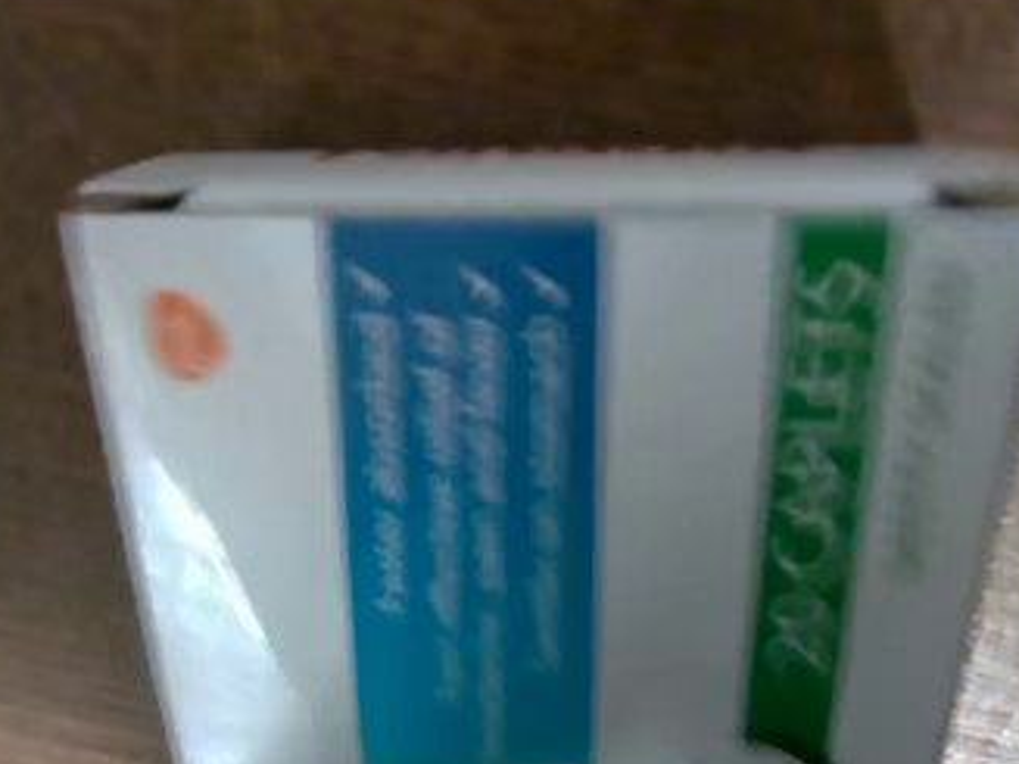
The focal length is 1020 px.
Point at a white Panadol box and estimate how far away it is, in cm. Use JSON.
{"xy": [559, 410], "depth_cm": 5.0}
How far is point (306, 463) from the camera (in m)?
0.052
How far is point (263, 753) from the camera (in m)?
0.060
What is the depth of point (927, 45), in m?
0.067
